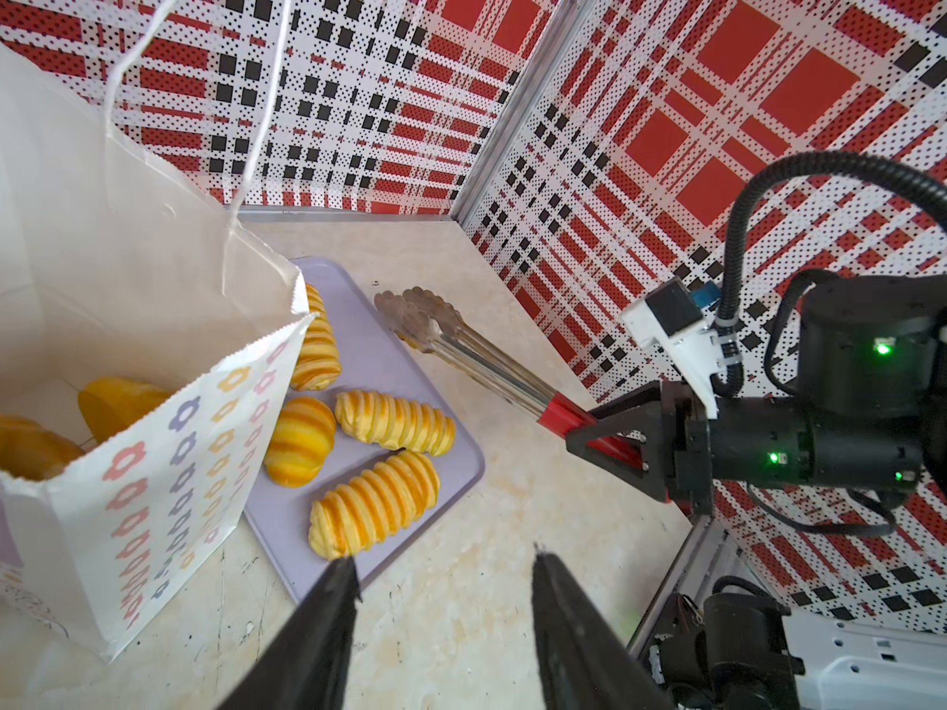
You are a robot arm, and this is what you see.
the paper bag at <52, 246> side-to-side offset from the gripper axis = 25.3 cm to the left
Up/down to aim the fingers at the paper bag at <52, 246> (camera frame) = up
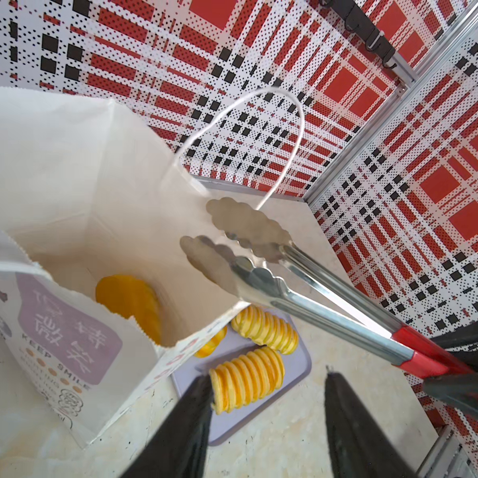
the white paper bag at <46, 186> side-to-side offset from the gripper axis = 21.9 cm to the left
